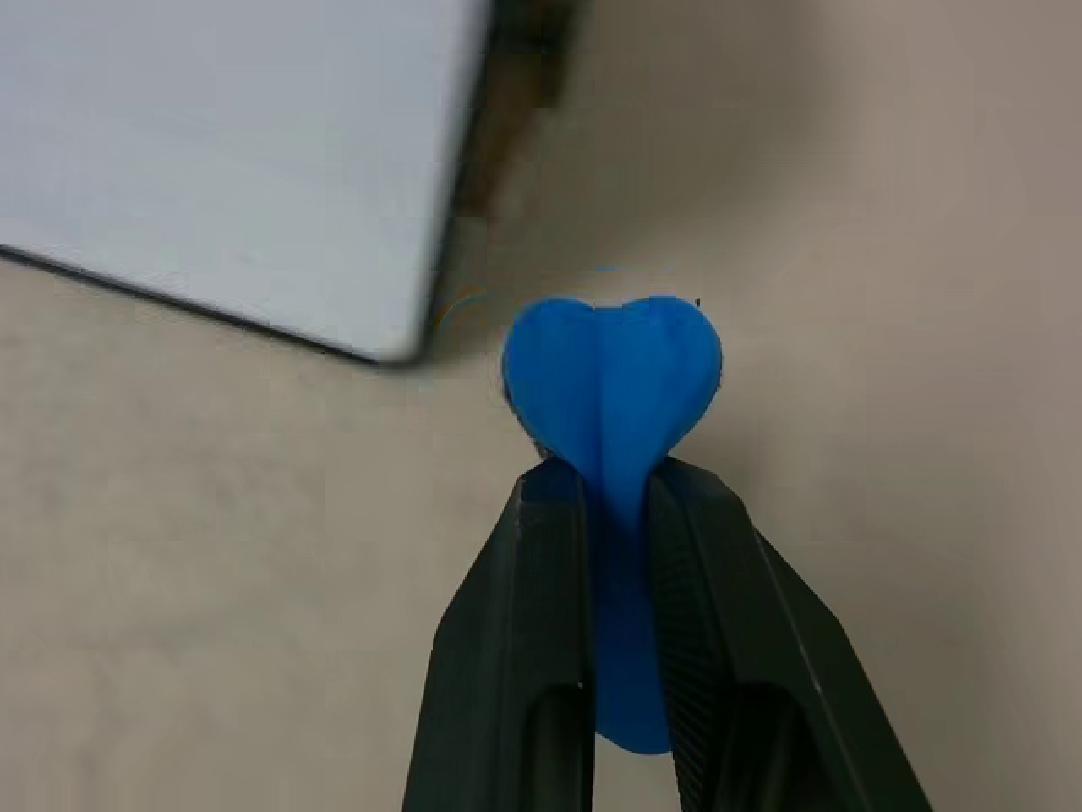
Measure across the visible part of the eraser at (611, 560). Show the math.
Actual size ≈ 6.2 cm
Edge pixels: (611, 308), (611, 740)
Apparent size = 740 - 308 = 432 px
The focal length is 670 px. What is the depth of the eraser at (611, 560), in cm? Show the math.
Distance from the camera = focal length * actual size / apparent size = 670 * 6.2 / 432 = 9.6 cm
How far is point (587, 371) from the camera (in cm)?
9.7
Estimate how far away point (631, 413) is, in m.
0.094
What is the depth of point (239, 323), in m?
0.165
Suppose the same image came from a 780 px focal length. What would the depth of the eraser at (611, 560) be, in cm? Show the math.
Distance from the camera = focal length * actual size / apparent size = 780 * 6.2 / 432 = 11.2 cm
